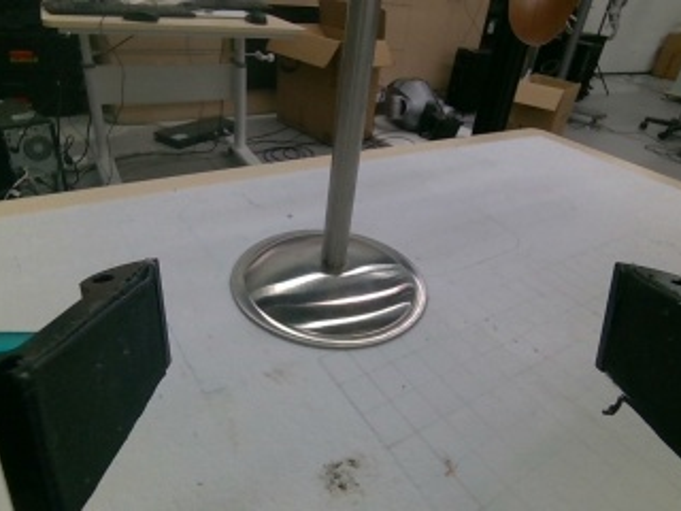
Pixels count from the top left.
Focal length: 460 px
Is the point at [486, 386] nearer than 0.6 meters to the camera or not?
yes
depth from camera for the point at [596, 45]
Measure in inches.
136.5 inches or so.
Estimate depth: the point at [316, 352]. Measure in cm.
Roughly 29.5 centimeters from the viewpoint.
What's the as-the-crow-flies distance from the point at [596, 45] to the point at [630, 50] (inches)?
Somewhere around 49.2 inches.
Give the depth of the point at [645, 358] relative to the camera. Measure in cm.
7.4 centimeters, roughly.
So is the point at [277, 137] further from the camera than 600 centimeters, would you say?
no
